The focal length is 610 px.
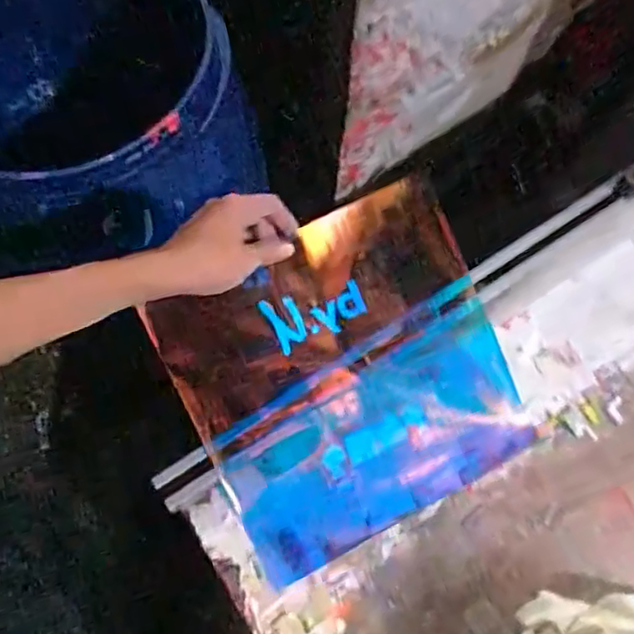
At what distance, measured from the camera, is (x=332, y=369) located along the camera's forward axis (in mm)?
604

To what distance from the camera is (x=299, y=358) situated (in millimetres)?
595

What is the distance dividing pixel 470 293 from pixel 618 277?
17.5 centimetres

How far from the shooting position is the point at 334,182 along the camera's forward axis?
945 millimetres

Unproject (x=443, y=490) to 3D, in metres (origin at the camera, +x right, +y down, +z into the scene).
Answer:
(0.125, 0.171, 0.602)

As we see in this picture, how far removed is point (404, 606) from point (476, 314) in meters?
0.294

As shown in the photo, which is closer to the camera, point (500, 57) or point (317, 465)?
point (317, 465)

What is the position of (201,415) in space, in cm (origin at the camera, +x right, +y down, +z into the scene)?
(-11.0, 9.4, 58.1)

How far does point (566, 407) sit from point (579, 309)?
4.26 inches

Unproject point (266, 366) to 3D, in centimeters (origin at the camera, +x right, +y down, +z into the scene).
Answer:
(-4.9, 4.8, 58.9)

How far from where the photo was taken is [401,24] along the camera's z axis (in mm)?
727

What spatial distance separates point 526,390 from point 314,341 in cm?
23.2

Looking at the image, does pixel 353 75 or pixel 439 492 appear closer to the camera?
pixel 439 492

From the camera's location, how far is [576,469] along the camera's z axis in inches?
23.87

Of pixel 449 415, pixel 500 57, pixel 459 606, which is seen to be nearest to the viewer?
pixel 459 606

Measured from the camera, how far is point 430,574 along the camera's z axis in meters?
0.575

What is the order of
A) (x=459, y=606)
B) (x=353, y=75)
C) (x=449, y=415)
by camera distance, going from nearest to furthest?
(x=459, y=606)
(x=449, y=415)
(x=353, y=75)

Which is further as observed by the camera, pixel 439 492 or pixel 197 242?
pixel 439 492

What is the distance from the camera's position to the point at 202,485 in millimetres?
577

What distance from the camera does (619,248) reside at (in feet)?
2.234

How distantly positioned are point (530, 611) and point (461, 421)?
18.1 cm

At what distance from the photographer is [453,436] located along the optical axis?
618 mm

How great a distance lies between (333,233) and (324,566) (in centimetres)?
31.5
